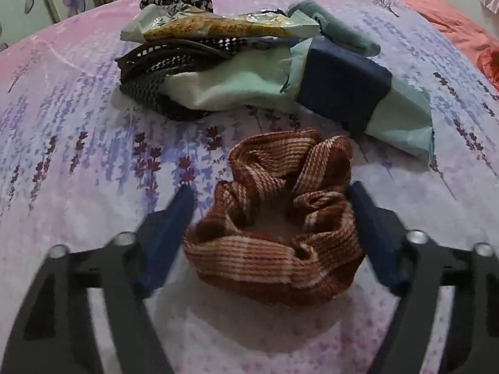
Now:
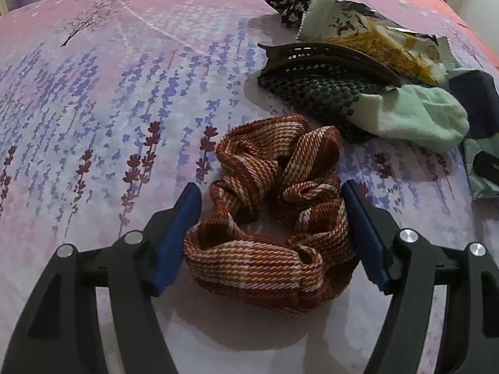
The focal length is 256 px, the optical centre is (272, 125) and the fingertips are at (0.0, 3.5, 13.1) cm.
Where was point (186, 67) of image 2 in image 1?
[79, 89]
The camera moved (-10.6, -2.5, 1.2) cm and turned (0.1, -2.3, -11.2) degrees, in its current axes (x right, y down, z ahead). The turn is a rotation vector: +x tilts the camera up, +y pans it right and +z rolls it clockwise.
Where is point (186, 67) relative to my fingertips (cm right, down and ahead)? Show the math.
In image 1: (79, 89)
Lens distortion: too large to triangulate
Depth by eye ≈ 19.6 cm
Right of the camera ≈ -7.0 cm
Down from the camera ≈ -4.7 cm
From the fingertips = (right, down, depth) - fingertips = (-7.0, -4.7, 19.6) - (0.0, 3.5, 13.1) = (-7.0, -8.2, 6.5) cm
Would closing now pinch that exact spot? no
